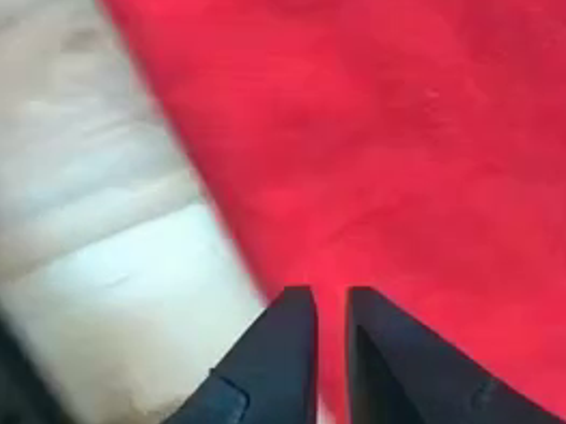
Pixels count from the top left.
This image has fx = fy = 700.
### Please identify which of the surface at (446, 95) and the surface at (85, 328) is nearest the camera.
(A) the surface at (85, 328)
(B) the surface at (446, 95)
(B) the surface at (446, 95)

### If I drew a straight line from the surface at (78, 278) to the surface at (85, 328), how long would it be?
1.5 centimeters.

### Please tell me the depth of the surface at (310, 186) as seen from the camera.
(A) 23.5 centimeters
(B) 15.8 centimeters
(C) 34.9 centimeters
(B) 15.8 centimeters

### Given 40 centimeters, is the surface at (463, 295) nearer the camera than that?
(A) No
(B) Yes
(B) Yes

